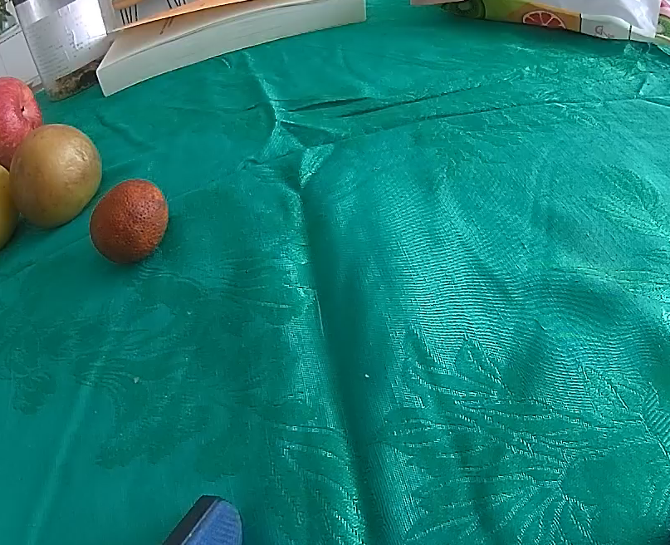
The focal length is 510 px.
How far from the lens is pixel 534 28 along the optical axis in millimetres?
306

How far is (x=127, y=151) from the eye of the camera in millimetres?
263

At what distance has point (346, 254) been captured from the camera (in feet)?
0.551

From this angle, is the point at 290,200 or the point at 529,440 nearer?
the point at 529,440

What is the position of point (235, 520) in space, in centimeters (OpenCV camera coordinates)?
(-2.5, 5.5, 10.7)

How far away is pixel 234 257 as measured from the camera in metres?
0.179

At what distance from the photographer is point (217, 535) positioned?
97mm

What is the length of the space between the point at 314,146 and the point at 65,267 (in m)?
0.120

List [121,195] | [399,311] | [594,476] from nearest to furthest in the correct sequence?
[594,476] → [399,311] → [121,195]

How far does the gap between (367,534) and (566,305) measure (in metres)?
0.086

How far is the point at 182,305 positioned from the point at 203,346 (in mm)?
22

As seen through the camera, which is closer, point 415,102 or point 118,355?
point 118,355

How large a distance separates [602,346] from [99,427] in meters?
0.149

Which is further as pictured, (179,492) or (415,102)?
(415,102)

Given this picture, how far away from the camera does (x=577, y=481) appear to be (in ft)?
0.330

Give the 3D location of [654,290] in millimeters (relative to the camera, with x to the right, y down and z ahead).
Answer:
(97, 3, 134)

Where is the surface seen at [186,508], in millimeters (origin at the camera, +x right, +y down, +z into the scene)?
(-40, 57, 117)

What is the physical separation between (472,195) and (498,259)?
35 millimetres

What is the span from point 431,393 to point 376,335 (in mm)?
25

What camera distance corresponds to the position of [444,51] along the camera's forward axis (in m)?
0.284

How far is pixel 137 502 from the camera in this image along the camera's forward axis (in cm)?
12.0

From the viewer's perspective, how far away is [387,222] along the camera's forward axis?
176 mm

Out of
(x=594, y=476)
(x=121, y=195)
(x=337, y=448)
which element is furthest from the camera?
(x=121, y=195)
